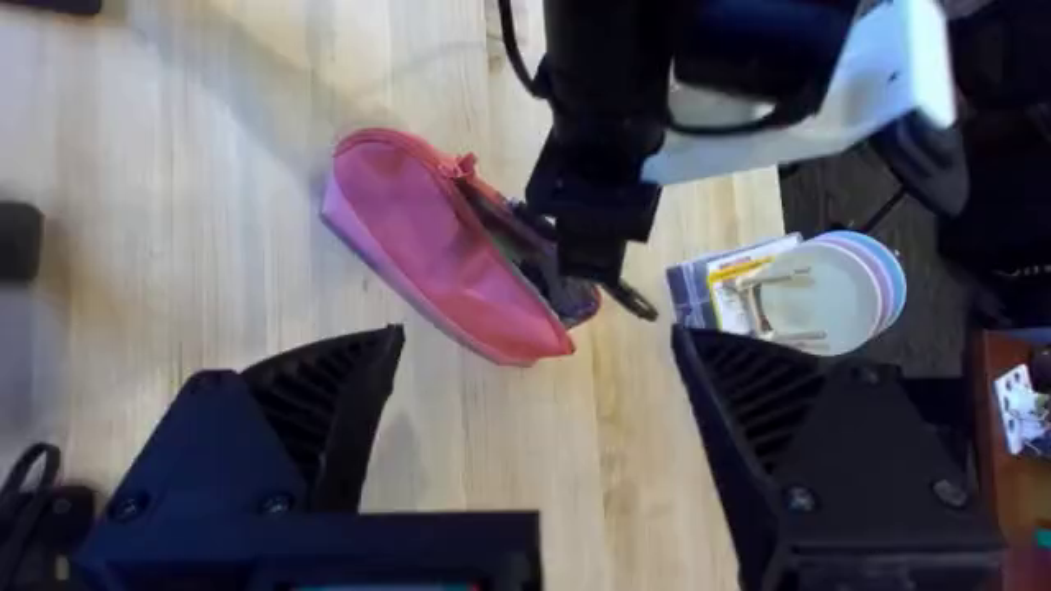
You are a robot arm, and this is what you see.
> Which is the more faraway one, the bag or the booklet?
the booklet
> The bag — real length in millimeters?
229 mm
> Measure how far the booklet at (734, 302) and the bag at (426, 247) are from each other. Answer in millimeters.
350 mm
